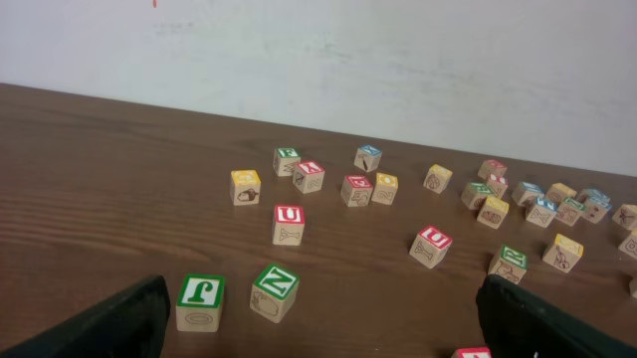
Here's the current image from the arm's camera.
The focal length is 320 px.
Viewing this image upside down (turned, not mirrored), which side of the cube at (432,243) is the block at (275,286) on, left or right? Right.
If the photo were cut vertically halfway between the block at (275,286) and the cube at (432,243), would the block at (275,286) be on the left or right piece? Left.
